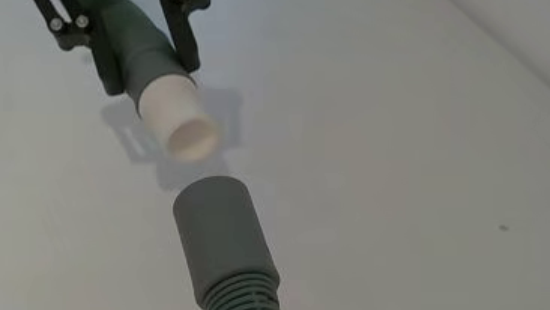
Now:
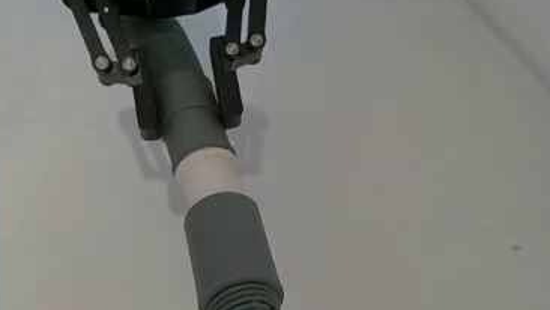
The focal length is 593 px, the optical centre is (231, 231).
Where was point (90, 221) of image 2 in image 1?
[80, 246]
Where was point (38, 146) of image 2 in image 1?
[24, 178]
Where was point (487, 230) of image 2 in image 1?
[477, 214]
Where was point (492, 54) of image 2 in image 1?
[468, 39]
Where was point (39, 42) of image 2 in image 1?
[19, 77]
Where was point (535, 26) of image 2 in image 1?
[509, 6]
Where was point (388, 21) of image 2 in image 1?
[362, 19]
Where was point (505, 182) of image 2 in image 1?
[492, 164]
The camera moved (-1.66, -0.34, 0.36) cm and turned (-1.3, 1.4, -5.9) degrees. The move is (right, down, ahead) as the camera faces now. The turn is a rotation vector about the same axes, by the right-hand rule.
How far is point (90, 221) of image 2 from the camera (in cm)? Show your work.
Match in image 1: (80, 246)
Lens distortion: small
Corrected for the turn = (80, 246) rotated by (1.3, -1.4, 5.9) degrees = (64, 216)
Parallax in x = 64 - 90 = -26 px
Pixels from centre = 64 - 231 = -167 px
Depth = (focal length * move right - pixels from centre * move ahead) / parallax = (593 * (-1.66) - (-167) * 0.36) / (-26) = (-984.38 - (-60.12)) / (-26) = -924.26 / (-26) = 35.5 cm
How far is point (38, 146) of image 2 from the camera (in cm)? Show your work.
Match in image 1: (24, 178)
Lens distortion: small
Corrected for the turn = (24, 178) rotated by (1.3, -1.4, 5.9) degrees = (14, 142)
Parallax in x = 14 - 38 = -24 px
Pixels from centre = 14 - 231 = -217 px
Depth = (focal length * move right - pixels from centre * move ahead) / parallax = (593 * (-1.66) - (-217) * 0.36) / (-24) = (-984.38 - (-78.12)) / (-24) = -906.26 / (-24) = 37.8 cm
